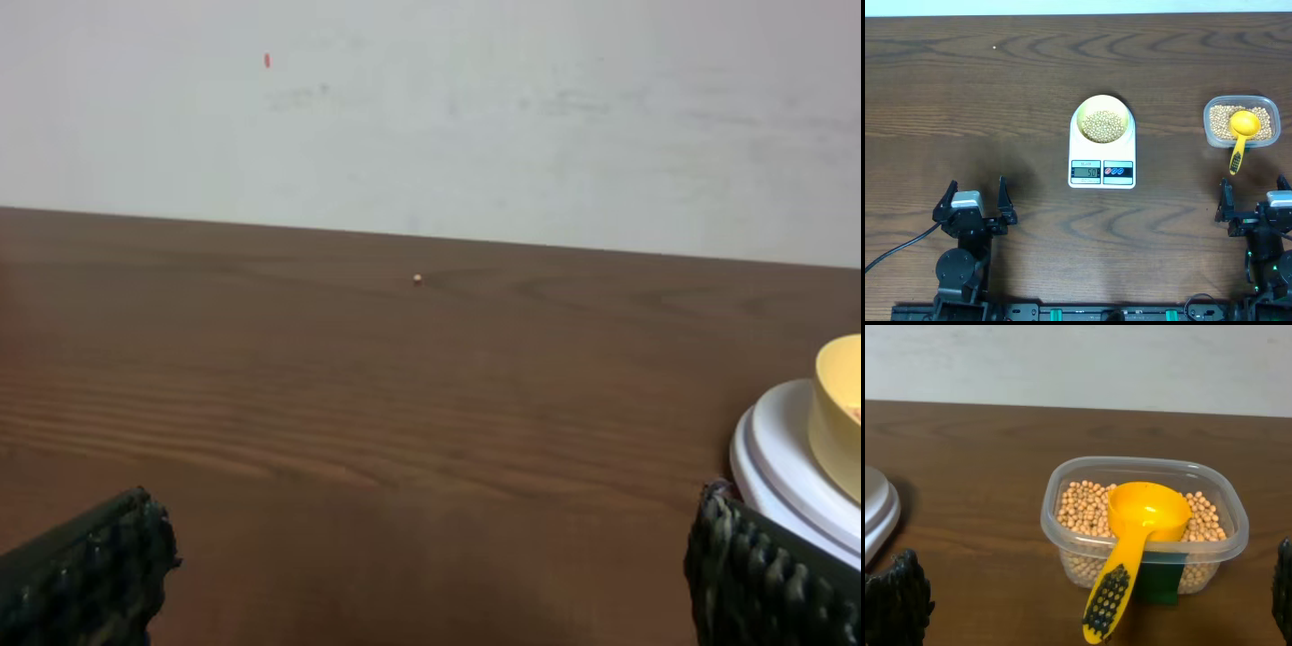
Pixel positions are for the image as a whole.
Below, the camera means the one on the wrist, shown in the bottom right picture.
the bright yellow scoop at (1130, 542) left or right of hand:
Right.
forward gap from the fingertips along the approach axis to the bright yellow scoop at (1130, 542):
120 mm.
